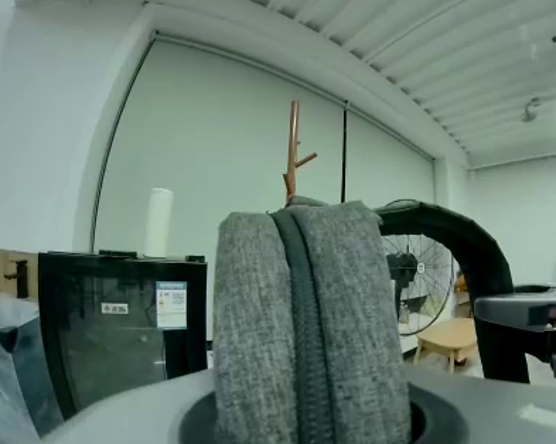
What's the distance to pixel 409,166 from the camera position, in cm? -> It's roughly 234.3 centimeters from the lens.
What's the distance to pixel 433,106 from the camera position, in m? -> Depth: 2.037 meters.
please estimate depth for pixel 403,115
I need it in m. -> 2.034 meters or so.
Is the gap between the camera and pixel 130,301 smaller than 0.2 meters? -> No
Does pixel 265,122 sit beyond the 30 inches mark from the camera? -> Yes
